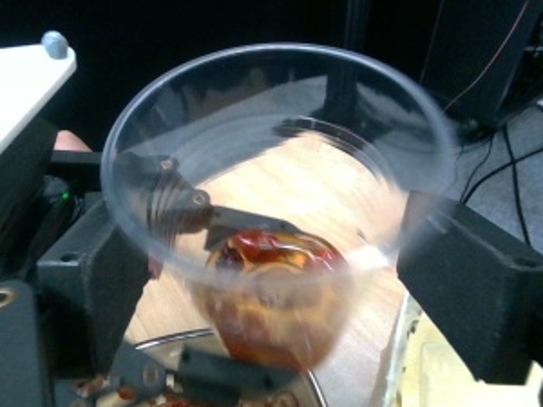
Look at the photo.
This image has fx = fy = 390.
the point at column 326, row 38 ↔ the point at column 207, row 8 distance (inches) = 21
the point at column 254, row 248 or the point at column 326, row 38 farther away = point at column 326, row 38
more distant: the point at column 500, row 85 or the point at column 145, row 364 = point at column 500, row 85
